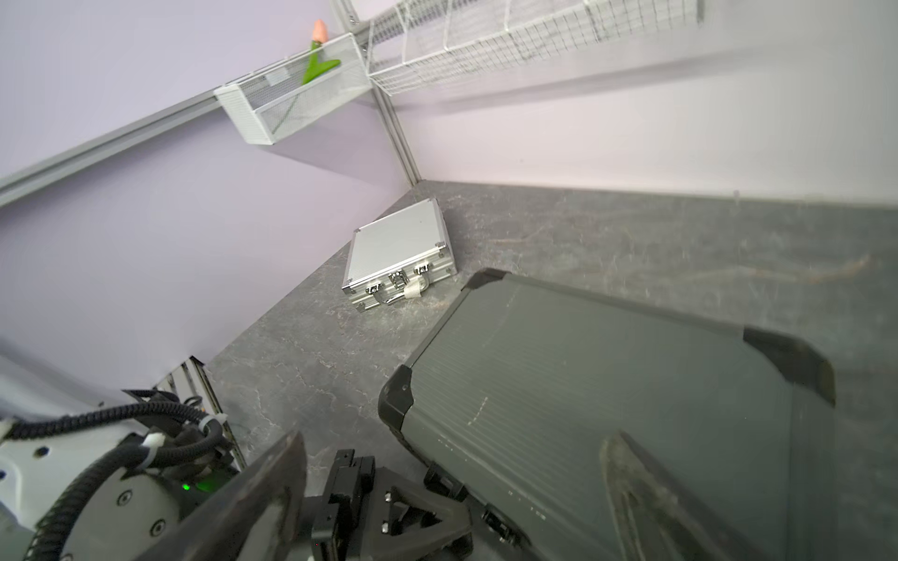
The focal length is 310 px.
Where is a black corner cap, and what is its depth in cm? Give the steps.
Position in the image: (800, 363)
Endpoints: (782, 375), (808, 344)
Size in the image = sqrt((808 - 782)^2 + (375 - 344)^2) = 40 px
True size: about 2.9 cm
Distance = focal length * true size / size in the image = 310 * 2.9 / 40 = 22.5 cm
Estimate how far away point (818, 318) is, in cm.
32.6
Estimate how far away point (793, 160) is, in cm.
43.5
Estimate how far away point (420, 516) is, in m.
0.235
